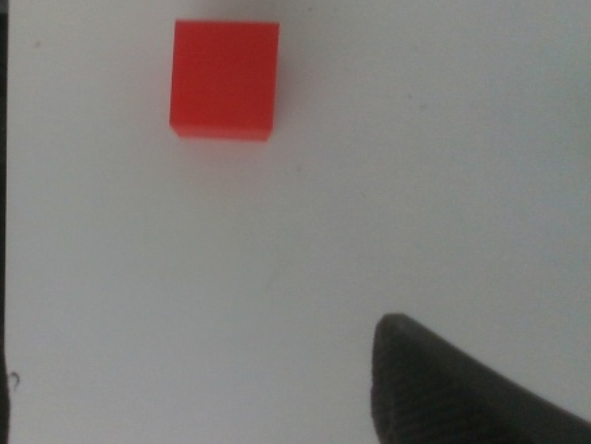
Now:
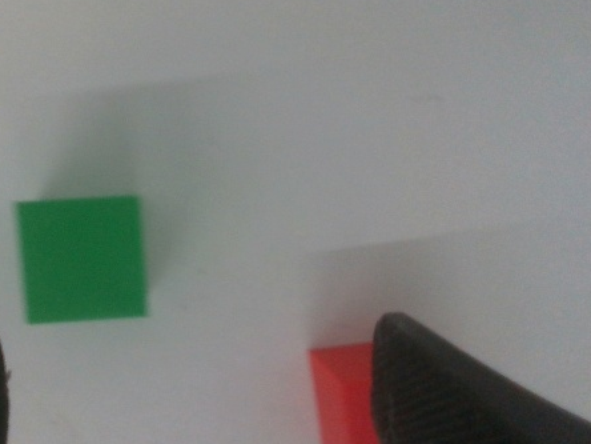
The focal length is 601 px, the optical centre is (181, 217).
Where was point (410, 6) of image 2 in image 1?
out of view
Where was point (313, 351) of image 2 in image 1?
out of view
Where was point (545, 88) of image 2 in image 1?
out of view
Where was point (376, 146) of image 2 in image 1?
out of view
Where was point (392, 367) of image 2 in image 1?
on the gripper
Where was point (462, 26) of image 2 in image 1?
out of view
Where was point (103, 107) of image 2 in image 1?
out of view
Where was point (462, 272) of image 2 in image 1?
out of view
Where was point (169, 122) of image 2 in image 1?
out of view
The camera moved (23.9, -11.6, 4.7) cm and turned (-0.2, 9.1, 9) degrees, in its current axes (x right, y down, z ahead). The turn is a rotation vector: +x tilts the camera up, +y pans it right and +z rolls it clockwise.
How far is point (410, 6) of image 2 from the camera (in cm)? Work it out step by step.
Match in image 1: out of view, so can't triangulate
Depth ≈ 28.8 cm
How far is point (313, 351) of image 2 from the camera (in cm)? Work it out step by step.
Match in image 1: out of view, so can't triangulate
Depth ≈ 28.4 cm
